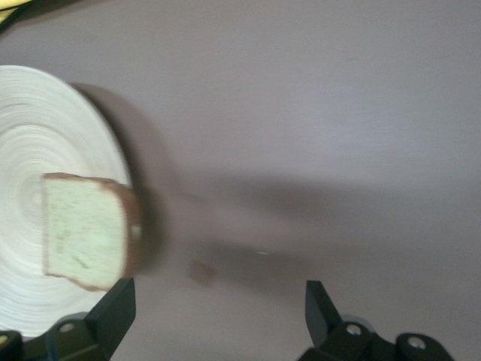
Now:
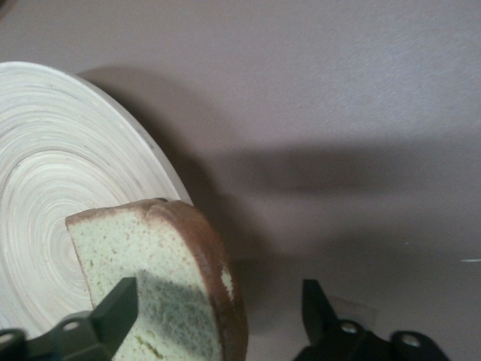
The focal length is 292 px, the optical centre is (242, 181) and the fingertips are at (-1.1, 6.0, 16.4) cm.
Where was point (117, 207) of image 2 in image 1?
[84, 178]
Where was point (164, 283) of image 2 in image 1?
[101, 225]
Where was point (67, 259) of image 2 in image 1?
[30, 201]
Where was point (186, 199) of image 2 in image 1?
[129, 184]
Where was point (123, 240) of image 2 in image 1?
[83, 197]
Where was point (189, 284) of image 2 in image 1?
[115, 228]
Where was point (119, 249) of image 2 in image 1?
[79, 201]
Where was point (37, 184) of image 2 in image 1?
[23, 144]
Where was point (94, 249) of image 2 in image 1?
[59, 198]
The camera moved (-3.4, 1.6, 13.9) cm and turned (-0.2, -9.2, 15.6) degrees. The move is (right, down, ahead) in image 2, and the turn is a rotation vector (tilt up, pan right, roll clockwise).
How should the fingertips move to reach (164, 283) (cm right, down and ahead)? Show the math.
Same point in image 1: (101, 225)
Lens distortion: small
Without the rotation = (101, 225) rotated by (0.2, 9.2, -15.6) degrees = (170, 250)
Parallax in y = 250 − 283 = -33 px
Pixels from centre = 250 − 181 = 69 px
Depth = (focal length × move down − pixels from centre × move ahead) ÷ parallax = (292 × 1.6 − 69 × 13.9) ÷ (-33) = (467.2 − 959.1) ÷ (-33) = -491.9 ÷ (-33) = 14.9 cm
Right of the camera = (x − centre x) × depth ÷ focal length = (164 − 242) × 14.9 ÷ 292 = -4.0 cm
Down from the camera = (y − centre y) × depth ÷ focal length = (283 − 181) × 14.9 ÷ 292 = 5.2 cm
Offset = (right, down, depth) − fingertips = (-4.0, 5.2, 14.9) − (-1.1, 6.0, 16.4) = (-2.9, -0.8, -1.5) cm
Between the fingers? maybe
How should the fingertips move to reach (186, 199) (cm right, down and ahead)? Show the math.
Same point in image 1: (129, 184)
Lens distortion: small
Without the rotation = (129, 184) rotated by (0.2, 9.2, -15.6) degrees = (184, 206)
Parallax in y = 206 − 199 = 7 px, too small to triangulate
Depth ≈ 16.4 cm
Right of the camera = (x − centre x) × depth ÷ focal length = (186 − 242) × 16.4 ÷ 292 = -3.1 cm
Down from the camera = (y − centre y) × depth ÷ focal length = (199 − 181) × 16.4 ÷ 292 = 1.0 cm
Offset = (right, down, depth) − fingertips = (-3.1, 1.0, 16.4) − (-1.1, 6.0, 16.4) = (-2.0, -5.0, 0.0) cm
Between the fingers? no
